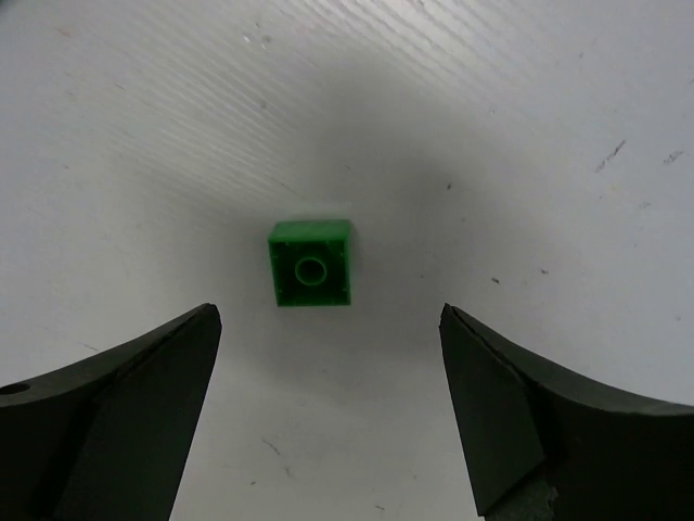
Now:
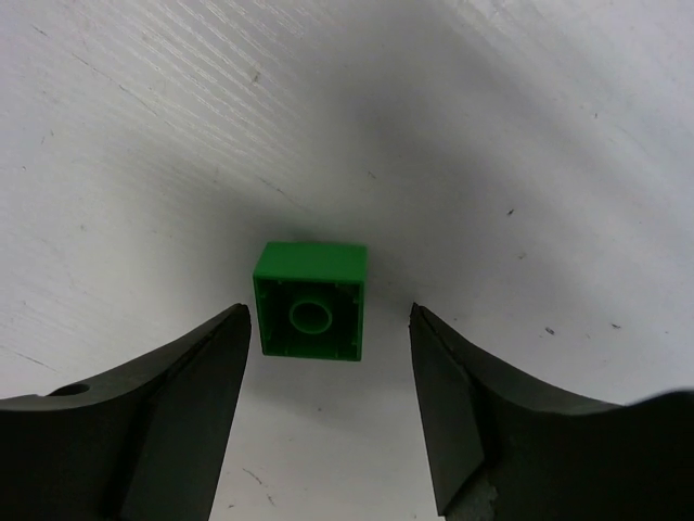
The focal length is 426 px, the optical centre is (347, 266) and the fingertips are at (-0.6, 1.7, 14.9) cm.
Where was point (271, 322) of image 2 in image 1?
[282, 278]
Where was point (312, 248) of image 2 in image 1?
[310, 222]
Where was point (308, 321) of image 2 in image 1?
[309, 275]
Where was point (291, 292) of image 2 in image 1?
[296, 254]
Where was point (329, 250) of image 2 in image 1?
[322, 223]
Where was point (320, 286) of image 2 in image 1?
[316, 245]
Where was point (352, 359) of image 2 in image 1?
[345, 304]
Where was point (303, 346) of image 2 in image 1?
[306, 297]
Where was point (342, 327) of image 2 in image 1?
[334, 277]
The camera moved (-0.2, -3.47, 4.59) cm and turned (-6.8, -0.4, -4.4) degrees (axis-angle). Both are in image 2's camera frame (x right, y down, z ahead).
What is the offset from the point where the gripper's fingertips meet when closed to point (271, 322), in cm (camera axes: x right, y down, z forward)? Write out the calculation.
Match in image 1: (282, 278)
Lens distortion: small
Without the rotation = (282, 278) rotated by (6.8, 0.4, 4.4) degrees = (286, 222)
Shift in y = 222 - 322 = -100 px
Pixels from centre = 222 - 266 = -44 px
Depth = (focal length * move down - pixels from centre * move ahead) / shift = (426 * (-3.47) - (-44) * 4.59) / (-100) = (-1478.22 - (-201.96)) / (-100) = -1276.26 / (-100) = 12.8 cm
Right of the camera = (x - centre x) * depth / focal length = (271 - 347) * 12.8 / 426 = -2.3 cm
Down from the camera = (y - centre y) * depth / focal length = (322 - 266) * 12.8 / 426 = 1.7 cm
From the fingertips = (right, down, depth) - fingertips = (-2.3, 1.7, 12.8) - (-0.6, 1.7, 14.9) = (-1.7, 0.0, -2.1) cm
Between the fingers? maybe
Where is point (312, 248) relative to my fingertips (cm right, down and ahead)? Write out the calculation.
Match in image 1: (310, 222)
Lens distortion: small
Without the rotation = (310, 222) rotated by (6.8, 0.4, 4.4) degrees = (318, 167)
Shift in y = 167 - 248 = -81 px
Pixels from centre = 167 - 266 = -99 px
Depth = (focal length * move down - pixels from centre * move ahead) / shift = (426 * (-3.47) - (-99) * 4.59) / (-81) = (-1478.22 - (-454.41)) / (-81) = -1023.81 / (-81) = 12.6 cm
Right of the camera = (x - centre x) * depth / focal length = (312 - 347) * 12.6 / 426 = -1.0 cm
Down from the camera = (y - centre y) * depth / focal length = (248 - 266) * 12.6 / 426 = -0.5 cm
From the fingertips = (right, down, depth) - fingertips = (-1.0, -0.5, 12.6) - (-0.6, 1.7, 14.9) = (-0.4, -2.2, -2.3) cm
Between the fingers? no
